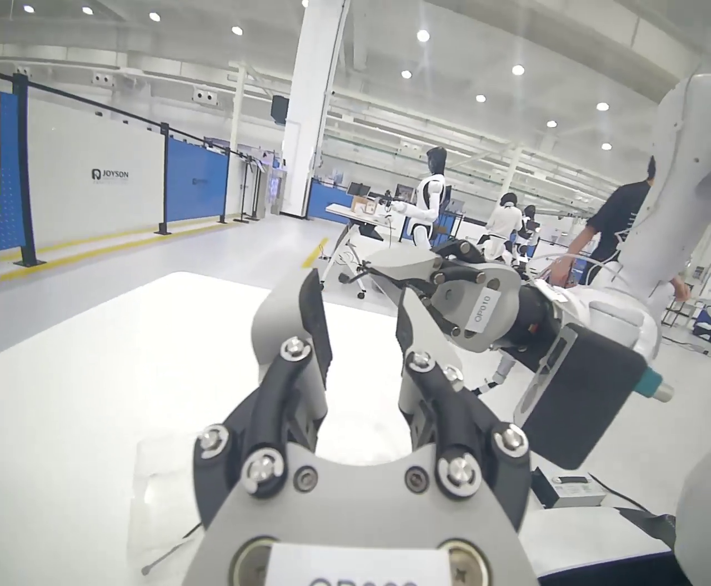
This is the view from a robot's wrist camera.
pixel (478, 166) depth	18 ft
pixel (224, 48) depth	14 ft
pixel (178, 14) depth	12 ft
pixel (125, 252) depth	7 ft
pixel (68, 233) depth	6 ft
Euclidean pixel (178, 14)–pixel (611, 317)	21 ft
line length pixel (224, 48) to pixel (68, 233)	15 ft
